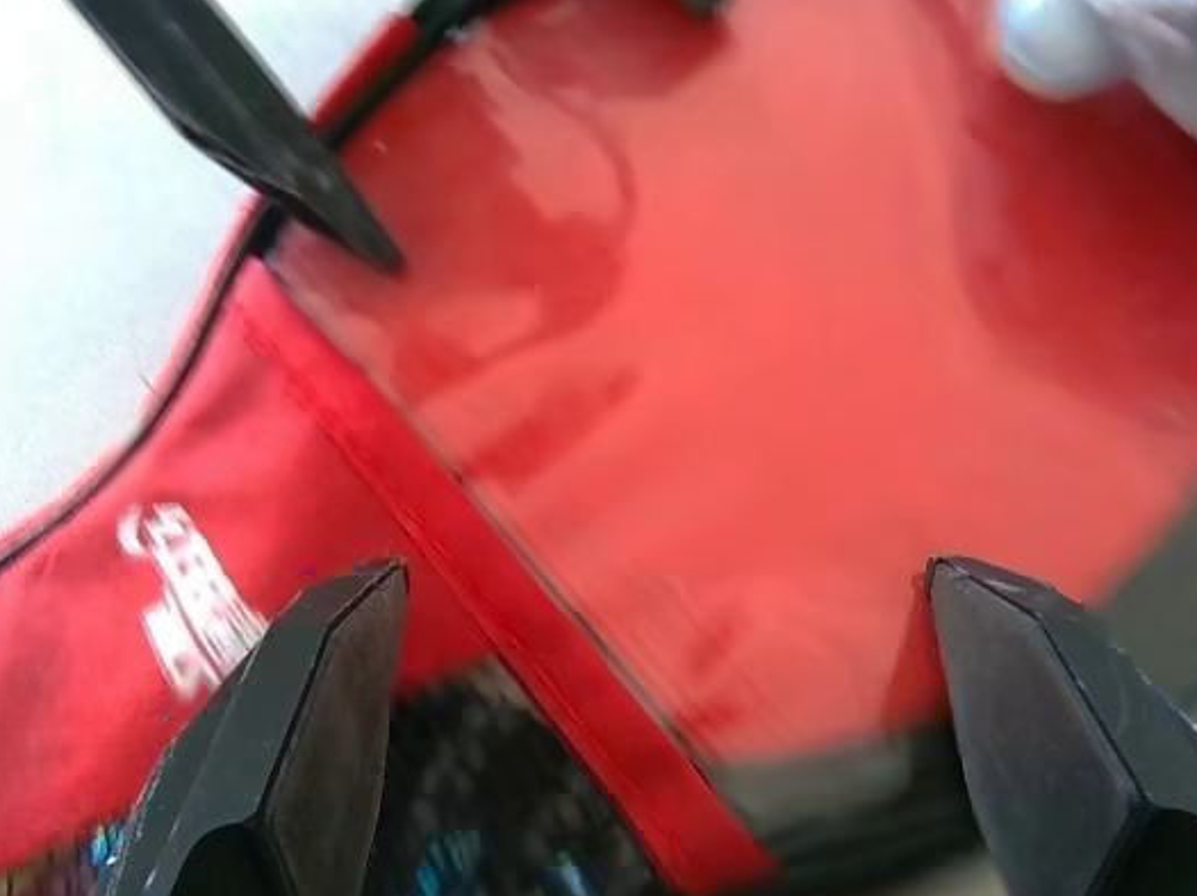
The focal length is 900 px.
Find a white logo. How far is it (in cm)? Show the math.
Pixel: (201, 628)
Edge pixels: (142, 620), (219, 564)
Size in the image = sqrt((219 - 142)^2 + (620 - 564)^2) = 95 px
Physical size ≈ 1.4 cm
Distance = focal length * physical size / size in the image = 900 * 1.4 / 95 = 13.3 cm
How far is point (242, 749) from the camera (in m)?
0.08
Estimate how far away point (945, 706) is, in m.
0.12
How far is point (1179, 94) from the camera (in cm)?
13.5
